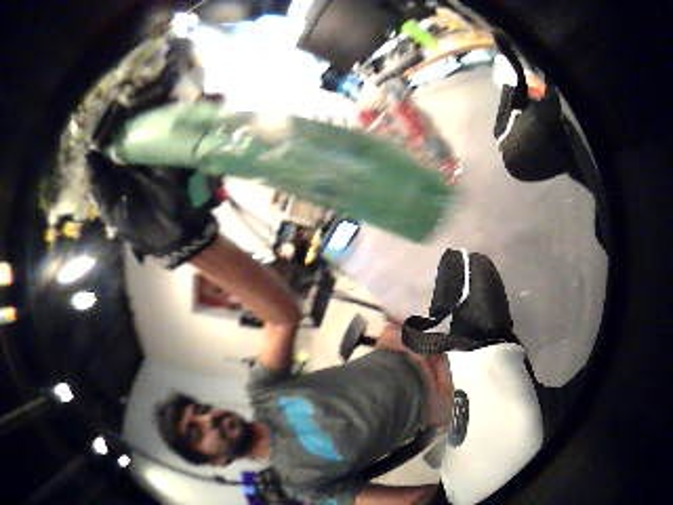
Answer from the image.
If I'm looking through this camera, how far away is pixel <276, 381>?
Pixel <276, 381> sits 35.0 centimeters from the camera.
